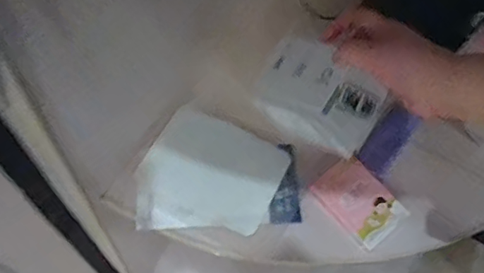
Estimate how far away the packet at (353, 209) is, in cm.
58.7
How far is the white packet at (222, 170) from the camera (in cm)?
58.1
